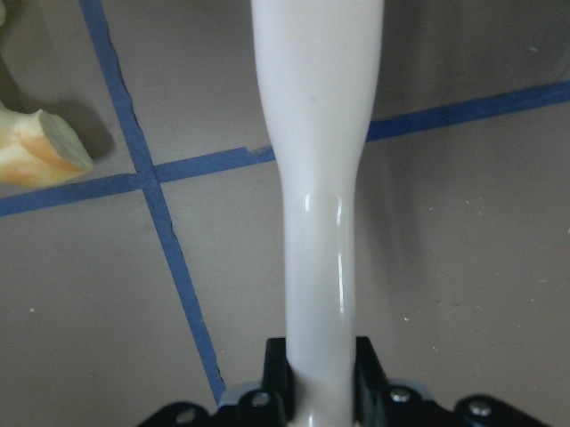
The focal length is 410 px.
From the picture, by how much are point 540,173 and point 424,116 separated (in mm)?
67

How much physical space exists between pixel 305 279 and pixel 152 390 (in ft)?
0.601

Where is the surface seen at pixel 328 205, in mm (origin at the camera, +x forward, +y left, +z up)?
(132, -13, 3)

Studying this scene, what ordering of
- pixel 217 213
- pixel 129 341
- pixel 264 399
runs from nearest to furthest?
pixel 264 399
pixel 217 213
pixel 129 341

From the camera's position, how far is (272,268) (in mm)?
229

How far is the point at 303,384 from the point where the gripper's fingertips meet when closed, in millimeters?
26

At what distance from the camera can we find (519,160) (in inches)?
8.00

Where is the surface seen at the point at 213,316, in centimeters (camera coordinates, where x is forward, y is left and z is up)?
(24.1, 4.3, -5.9)

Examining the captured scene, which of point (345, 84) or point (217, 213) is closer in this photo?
point (345, 84)

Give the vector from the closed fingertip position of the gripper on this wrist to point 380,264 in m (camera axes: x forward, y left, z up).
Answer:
(0.066, -0.039, 0.031)

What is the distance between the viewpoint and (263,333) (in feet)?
0.804

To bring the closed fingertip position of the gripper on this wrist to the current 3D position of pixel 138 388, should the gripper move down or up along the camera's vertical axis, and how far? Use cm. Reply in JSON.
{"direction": "down", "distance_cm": 5.3}

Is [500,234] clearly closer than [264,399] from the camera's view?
No

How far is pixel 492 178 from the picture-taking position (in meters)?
0.207

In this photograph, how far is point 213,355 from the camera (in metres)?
0.252

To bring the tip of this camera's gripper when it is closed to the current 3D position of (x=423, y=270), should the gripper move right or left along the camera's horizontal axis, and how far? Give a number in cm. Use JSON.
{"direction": "right", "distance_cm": 6.3}

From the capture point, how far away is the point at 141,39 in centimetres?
18.7

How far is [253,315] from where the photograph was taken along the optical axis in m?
0.241

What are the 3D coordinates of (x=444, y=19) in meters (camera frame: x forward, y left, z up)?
(0.181, -0.070, 0.086)

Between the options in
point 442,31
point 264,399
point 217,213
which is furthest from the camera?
point 217,213

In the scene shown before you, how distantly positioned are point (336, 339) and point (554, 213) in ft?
0.496

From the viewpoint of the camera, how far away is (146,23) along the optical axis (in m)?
0.185

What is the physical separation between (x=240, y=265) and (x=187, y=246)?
1.20 inches

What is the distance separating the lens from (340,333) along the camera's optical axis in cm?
13.5

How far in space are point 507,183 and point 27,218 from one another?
0.252 meters

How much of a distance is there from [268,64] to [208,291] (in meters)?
0.146

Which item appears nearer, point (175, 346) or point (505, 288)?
point (505, 288)
